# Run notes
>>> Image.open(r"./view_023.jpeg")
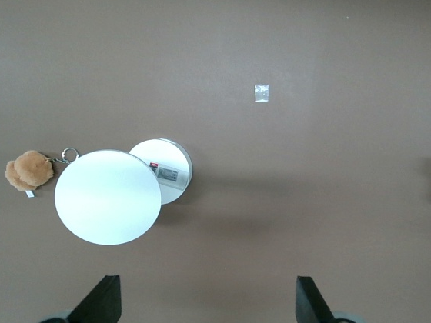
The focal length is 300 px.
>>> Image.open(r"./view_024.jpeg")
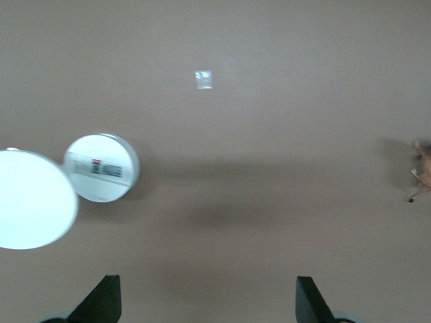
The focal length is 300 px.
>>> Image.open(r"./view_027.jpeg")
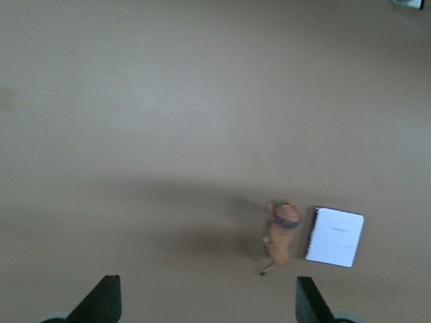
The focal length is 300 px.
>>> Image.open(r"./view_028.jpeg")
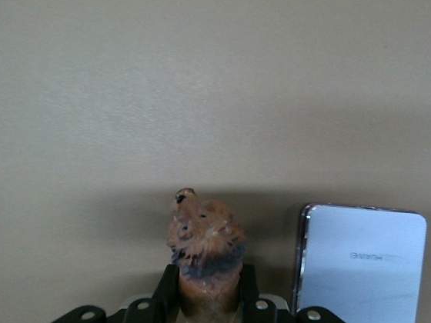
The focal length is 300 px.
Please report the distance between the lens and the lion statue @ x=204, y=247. 11.9 cm.
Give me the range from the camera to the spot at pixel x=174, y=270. 15.0 cm.
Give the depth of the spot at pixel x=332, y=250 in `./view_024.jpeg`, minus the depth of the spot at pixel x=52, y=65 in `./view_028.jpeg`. 37.5 cm.
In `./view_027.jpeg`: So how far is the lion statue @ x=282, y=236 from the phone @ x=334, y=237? 10.4 cm.
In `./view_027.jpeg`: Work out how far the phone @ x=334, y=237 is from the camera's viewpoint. 45.0 cm.
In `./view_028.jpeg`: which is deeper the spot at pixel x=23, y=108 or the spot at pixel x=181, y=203 The spot at pixel x=23, y=108.
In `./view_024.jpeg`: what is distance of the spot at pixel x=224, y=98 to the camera 51.3 cm.
